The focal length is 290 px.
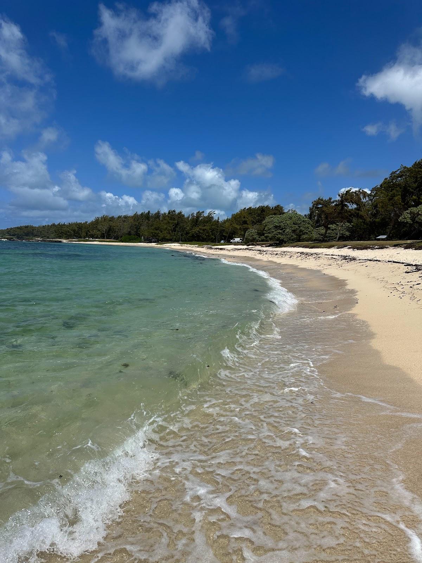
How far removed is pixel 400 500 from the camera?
2893 millimetres

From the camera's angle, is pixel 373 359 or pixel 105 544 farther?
pixel 373 359

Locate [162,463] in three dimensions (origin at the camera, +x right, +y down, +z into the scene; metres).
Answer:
(-0.62, 2.30, 3.65)

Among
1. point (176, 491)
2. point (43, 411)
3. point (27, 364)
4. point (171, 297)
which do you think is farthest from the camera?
point (171, 297)

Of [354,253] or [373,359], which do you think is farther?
[354,253]

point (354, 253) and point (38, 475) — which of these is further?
point (354, 253)

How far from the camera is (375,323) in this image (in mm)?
9180

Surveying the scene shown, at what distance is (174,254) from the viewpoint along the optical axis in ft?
200

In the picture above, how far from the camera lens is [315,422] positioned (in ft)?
14.3

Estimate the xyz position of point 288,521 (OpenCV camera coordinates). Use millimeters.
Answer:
(746, 2305, 2775)

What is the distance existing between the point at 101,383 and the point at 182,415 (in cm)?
182

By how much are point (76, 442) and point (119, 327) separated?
5149 mm

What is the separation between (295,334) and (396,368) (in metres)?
3.01

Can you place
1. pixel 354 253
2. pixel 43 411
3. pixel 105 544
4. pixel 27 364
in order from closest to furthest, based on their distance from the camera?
pixel 105 544, pixel 43 411, pixel 27 364, pixel 354 253

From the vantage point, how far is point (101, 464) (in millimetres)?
3574

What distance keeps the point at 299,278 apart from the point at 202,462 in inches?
790

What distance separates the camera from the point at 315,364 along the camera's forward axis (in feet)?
21.1

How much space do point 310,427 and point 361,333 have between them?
5065mm

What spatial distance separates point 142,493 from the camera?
3.20m

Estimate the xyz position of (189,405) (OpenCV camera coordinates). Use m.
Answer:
(-0.37, 2.14, 4.97)

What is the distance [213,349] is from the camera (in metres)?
7.12

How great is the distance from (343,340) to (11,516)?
24.9 feet

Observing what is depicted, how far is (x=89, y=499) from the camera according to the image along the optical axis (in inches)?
123
